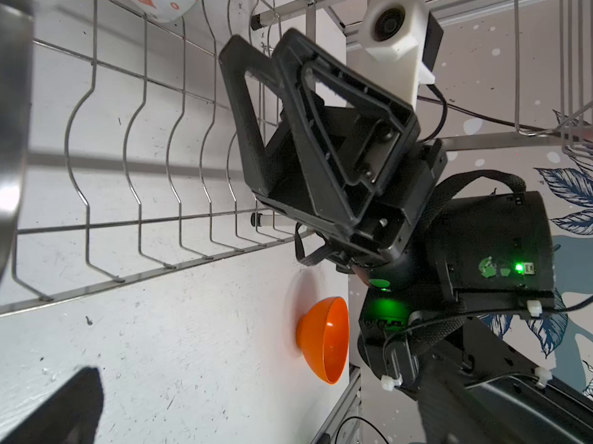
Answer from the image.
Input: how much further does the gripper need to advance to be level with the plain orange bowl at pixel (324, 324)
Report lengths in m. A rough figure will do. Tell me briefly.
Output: 0.26 meters along the approach axis.
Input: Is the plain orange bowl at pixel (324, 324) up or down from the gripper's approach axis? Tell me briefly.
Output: The gripper should go down.
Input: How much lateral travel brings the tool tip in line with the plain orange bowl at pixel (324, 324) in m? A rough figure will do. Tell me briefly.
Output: Around 0.09 meters to the right.
